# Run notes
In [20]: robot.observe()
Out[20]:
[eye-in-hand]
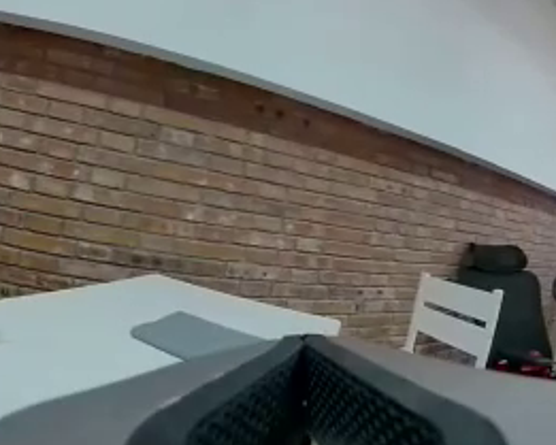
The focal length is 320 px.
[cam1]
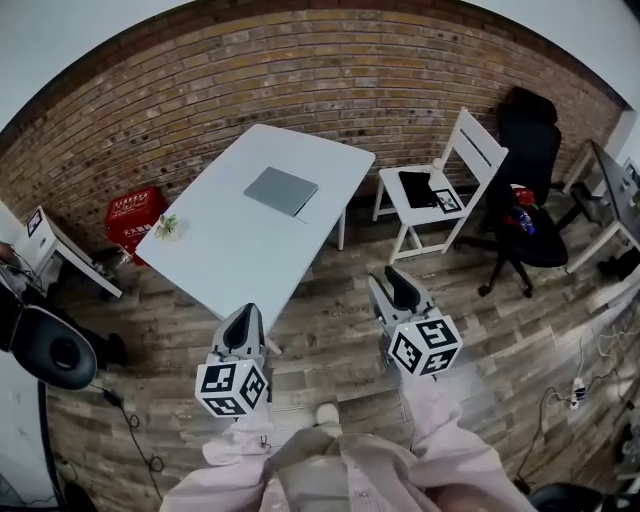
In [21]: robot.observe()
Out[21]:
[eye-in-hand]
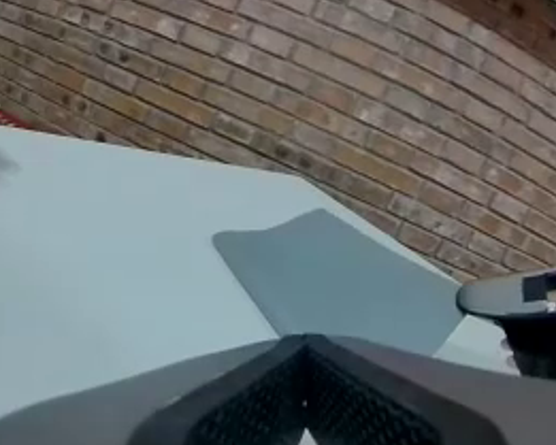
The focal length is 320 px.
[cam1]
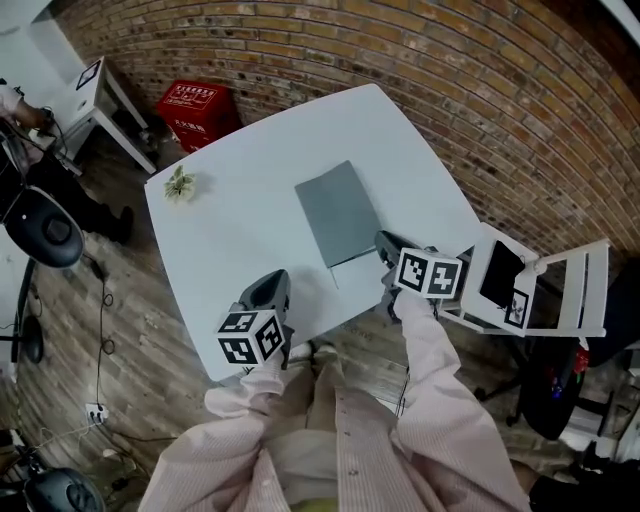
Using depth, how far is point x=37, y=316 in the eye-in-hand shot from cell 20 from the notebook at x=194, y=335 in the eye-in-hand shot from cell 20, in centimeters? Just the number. 29.9
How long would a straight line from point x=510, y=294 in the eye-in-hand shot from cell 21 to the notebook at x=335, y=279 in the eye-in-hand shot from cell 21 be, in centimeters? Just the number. 18.8
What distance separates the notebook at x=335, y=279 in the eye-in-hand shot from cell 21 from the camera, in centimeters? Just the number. 36.4
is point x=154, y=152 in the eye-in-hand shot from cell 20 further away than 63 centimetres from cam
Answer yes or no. Yes.
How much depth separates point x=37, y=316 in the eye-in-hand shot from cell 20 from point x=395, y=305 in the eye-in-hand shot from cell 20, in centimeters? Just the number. 87.9
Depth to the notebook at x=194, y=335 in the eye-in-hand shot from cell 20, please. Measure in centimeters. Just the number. 62.1
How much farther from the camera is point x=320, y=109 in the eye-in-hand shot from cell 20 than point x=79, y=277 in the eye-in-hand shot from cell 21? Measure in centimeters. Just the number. 96.9
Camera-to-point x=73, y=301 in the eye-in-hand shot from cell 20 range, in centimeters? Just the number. 64.5
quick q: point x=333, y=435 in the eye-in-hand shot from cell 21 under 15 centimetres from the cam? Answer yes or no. Yes.
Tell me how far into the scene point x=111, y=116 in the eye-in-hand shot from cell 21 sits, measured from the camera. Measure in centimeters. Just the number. 80.9
